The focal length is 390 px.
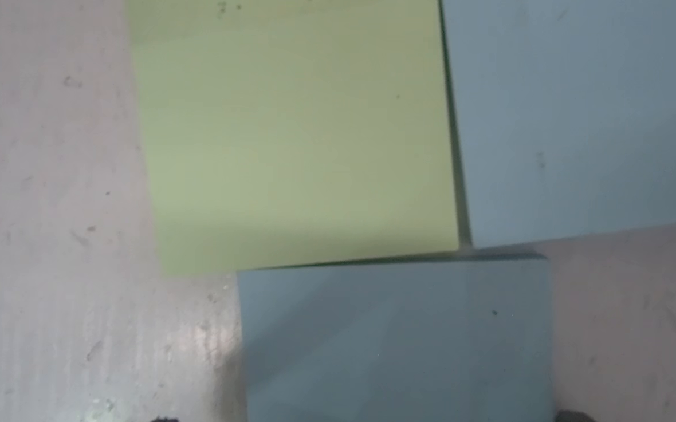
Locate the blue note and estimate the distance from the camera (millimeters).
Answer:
(400, 358), 91 millimeters

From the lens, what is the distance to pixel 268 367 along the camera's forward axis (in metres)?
0.096

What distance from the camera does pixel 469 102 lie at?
8.5 centimetres

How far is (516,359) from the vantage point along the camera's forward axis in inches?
3.51

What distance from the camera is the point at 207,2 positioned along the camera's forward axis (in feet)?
0.310

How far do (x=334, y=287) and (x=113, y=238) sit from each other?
0.064 meters

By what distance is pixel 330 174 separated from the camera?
3.66 inches

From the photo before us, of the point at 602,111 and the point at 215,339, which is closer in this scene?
the point at 602,111

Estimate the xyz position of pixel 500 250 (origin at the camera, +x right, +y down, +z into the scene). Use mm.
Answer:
(38, 9, 92)

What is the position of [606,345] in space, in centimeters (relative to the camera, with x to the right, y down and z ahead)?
(6.3, 2.9, 9.2)

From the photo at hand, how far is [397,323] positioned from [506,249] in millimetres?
30

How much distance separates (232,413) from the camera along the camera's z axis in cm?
10.8

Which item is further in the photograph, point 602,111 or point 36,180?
point 36,180

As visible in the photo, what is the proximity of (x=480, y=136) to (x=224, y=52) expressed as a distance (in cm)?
6.4

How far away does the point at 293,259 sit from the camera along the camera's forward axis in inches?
3.73

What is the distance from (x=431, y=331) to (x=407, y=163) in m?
0.037

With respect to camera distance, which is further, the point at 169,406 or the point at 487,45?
the point at 169,406

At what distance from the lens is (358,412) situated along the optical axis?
9.3 cm
